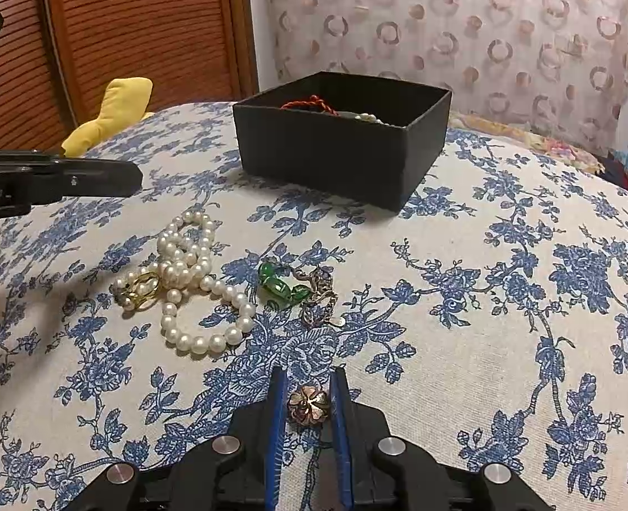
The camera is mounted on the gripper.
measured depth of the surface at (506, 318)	148 mm
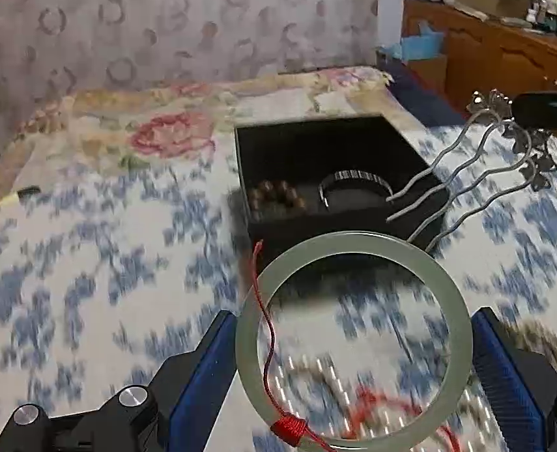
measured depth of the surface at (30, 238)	312 mm
